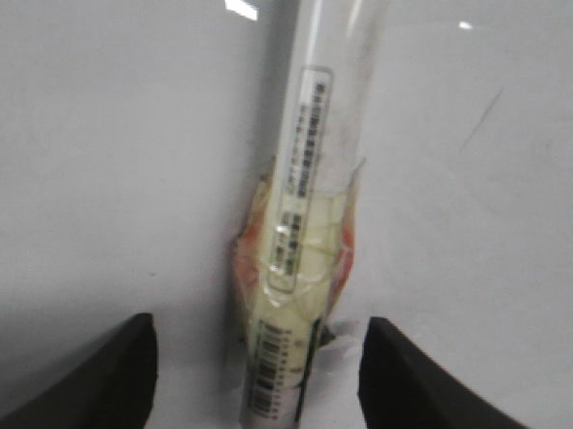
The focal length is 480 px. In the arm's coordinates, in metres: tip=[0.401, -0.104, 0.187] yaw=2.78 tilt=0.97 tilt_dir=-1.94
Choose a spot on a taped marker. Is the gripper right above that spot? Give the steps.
Taped marker: pixel (296, 194)
Where the gripper would land: (261, 349)
Offset right in the picture: about 0.004 m
Offset up in the picture: about 0.013 m
Picture right, in the arm's axes = (cos(yaw), sin(yaw)) = (cos(2.78), sin(2.78)) = (-0.935, 0.354)
Picture up, in the arm's axes = (-sin(yaw), cos(yaw)) = (-0.354, -0.935)
Move = offset right * picture right + offset up * picture up = 0.004 * (-0.935, 0.354) + 0.013 * (-0.354, -0.935) = (-0.008, -0.011) m
Target = tip + move = (0.401, -0.104) + (-0.008, -0.011) = (0.393, -0.115) m
Distance to move = sqrt((-0.008)^2 + (-0.011)^2) = 0.014 m
Lined up (within 0.02 m)? 0.014 < 0.02, so yes
